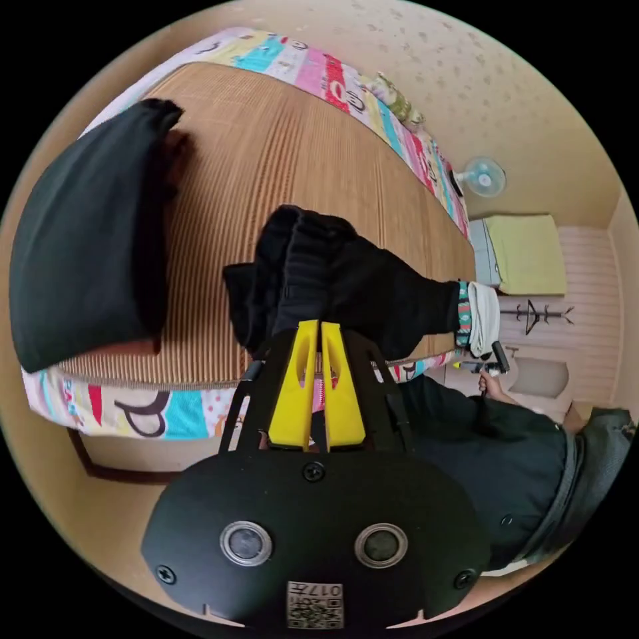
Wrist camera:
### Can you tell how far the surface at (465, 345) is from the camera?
70.0 cm

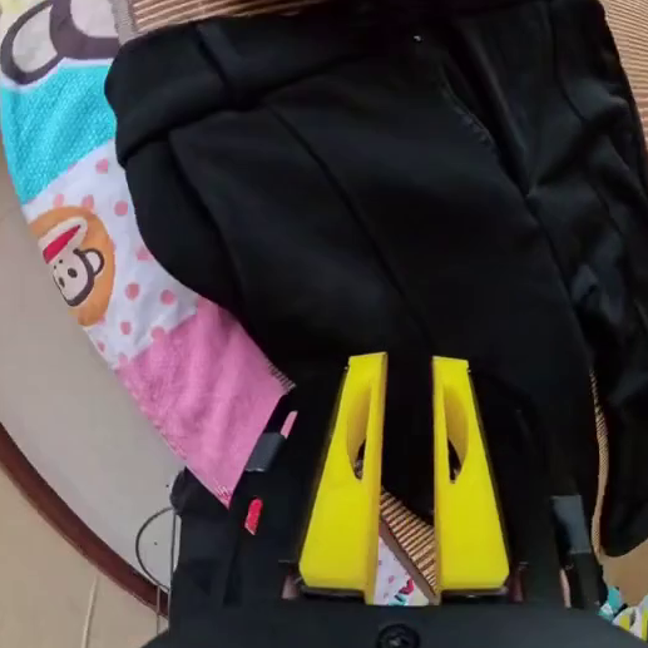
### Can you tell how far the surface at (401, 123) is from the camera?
19.0 cm

